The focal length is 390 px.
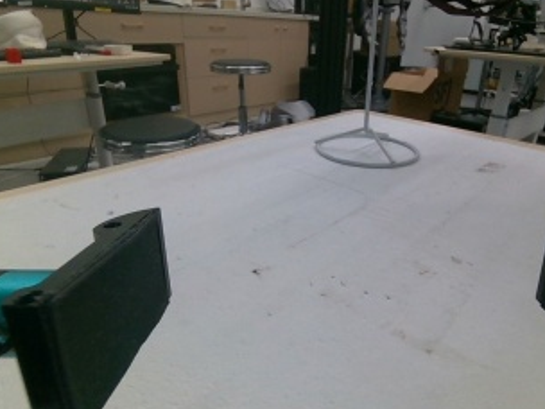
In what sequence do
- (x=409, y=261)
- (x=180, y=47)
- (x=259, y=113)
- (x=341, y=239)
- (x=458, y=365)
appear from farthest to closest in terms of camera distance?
(x=259, y=113) > (x=180, y=47) > (x=341, y=239) > (x=409, y=261) > (x=458, y=365)

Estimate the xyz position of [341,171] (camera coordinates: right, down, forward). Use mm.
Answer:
(80, -38, 443)

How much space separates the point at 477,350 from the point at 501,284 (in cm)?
7.2

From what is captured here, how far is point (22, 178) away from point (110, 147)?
1.239 m

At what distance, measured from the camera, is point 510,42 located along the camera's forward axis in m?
1.931

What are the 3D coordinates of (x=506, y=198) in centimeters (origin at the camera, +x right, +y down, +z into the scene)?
(24.0, -0.6, 37.5)

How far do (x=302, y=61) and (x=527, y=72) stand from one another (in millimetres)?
1868

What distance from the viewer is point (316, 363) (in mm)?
195

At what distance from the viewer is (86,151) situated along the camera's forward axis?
234.1 centimetres

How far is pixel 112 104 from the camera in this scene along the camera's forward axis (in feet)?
8.482

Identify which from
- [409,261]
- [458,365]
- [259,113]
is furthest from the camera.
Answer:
[259,113]

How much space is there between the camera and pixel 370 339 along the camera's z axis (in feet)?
0.681

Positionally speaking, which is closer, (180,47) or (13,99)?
(13,99)

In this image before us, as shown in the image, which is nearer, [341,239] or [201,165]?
[341,239]

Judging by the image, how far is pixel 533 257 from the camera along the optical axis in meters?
0.278

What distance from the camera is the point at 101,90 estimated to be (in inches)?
99.10

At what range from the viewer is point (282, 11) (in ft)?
10.902

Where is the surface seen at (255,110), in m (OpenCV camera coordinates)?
(-0.133, -0.778, 3.253)

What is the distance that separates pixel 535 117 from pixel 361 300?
2.610 metres

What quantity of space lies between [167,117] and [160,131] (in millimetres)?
188

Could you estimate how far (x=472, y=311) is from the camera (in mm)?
225

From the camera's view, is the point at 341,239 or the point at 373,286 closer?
the point at 373,286

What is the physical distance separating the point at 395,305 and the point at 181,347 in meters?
0.125
